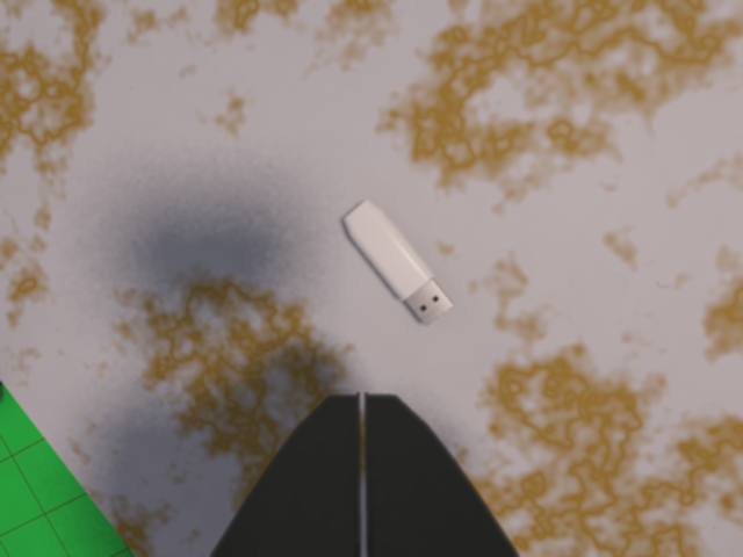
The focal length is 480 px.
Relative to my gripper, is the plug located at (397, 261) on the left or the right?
Right.
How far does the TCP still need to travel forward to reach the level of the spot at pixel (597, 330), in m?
Around 0.046 m.
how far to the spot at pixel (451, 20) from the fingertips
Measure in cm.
Around 12.7 cm.
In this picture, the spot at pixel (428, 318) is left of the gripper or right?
Right.
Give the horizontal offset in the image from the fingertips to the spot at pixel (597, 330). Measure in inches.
Right by 3.1 in.
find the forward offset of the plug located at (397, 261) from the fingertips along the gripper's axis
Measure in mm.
Around 63 mm.
